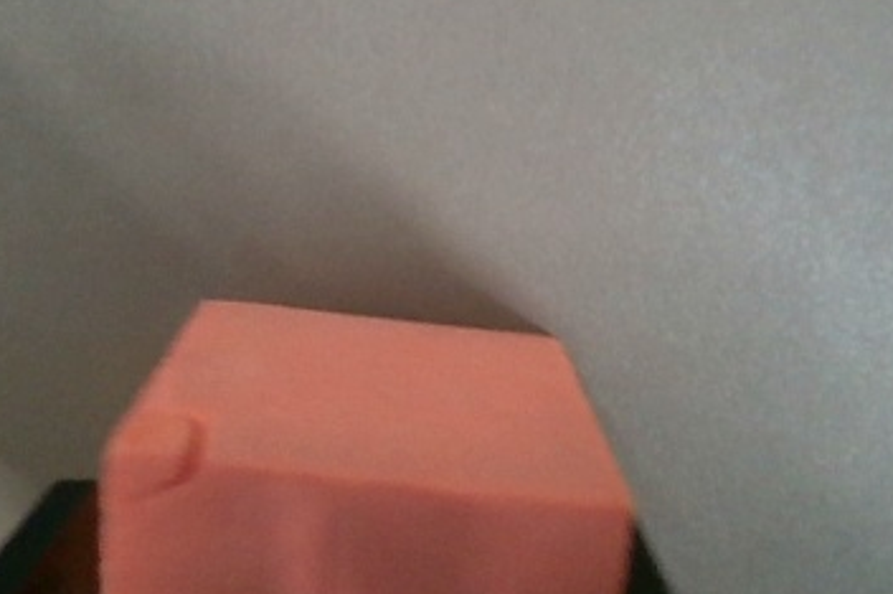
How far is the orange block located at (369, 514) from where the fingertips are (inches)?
~2 in.
